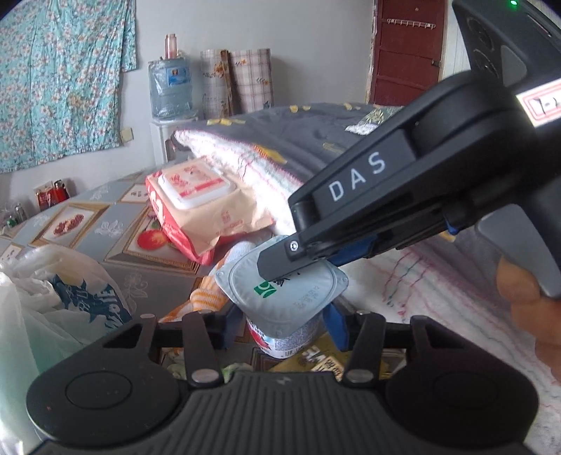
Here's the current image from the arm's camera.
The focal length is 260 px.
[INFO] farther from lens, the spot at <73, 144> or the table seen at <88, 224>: spot at <73, 144>
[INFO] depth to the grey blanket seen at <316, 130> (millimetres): 540
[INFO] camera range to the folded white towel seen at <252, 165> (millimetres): 324
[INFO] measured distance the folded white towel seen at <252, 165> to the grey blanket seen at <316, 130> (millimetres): 284
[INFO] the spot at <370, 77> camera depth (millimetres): 2261
